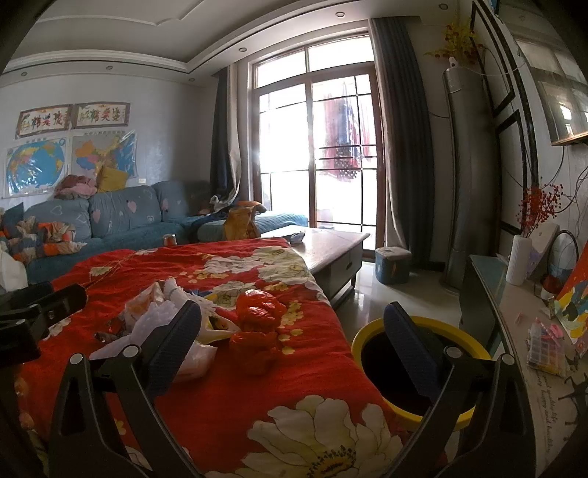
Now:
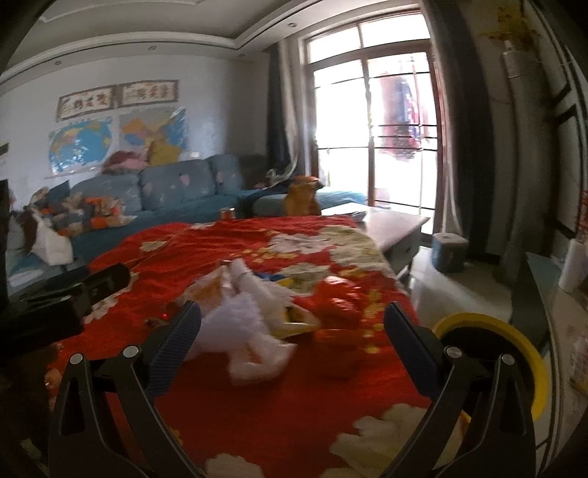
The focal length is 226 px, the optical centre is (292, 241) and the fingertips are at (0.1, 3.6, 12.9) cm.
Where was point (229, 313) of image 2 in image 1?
[154, 315]
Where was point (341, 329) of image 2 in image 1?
[252, 332]
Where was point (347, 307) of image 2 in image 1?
[260, 314]
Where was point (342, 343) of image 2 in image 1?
[254, 344]
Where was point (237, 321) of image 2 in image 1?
[160, 322]
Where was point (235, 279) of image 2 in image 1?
[167, 295]
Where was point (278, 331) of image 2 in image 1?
[203, 337]
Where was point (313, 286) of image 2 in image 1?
[237, 300]
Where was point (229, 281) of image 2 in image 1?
[161, 296]
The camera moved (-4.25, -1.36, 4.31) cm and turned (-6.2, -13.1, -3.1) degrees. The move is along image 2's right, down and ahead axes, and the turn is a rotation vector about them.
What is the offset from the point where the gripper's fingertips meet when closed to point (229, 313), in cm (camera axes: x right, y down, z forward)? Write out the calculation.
Match in image 1: (154, 315)
Lens distortion: too large to triangulate
Depth ≈ 17.5 cm
Right of the camera ≈ -5.2 cm
Down from the camera ≈ 5.9 cm
From the fingertips = (right, down, depth) - fingertips = (-5.2, 5.9, 17.5) - (0.1, 3.6, 12.9) = (-5.3, 2.3, 4.6) cm
Is that point where the fingertips would close? no
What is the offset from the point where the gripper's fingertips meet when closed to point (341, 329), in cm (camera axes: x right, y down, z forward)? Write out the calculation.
Match in image 1: (252, 332)
Lens distortion: too large to triangulate
Depth ≈ 21.5 cm
Right of the camera ≈ 5.0 cm
Down from the camera ≈ 9.0 cm
From the fingertips = (right, down, depth) - fingertips = (5.0, 9.0, 21.5) - (0.1, 3.6, 12.9) = (4.9, 5.4, 8.6) cm
Is that point where the fingertips would close? no
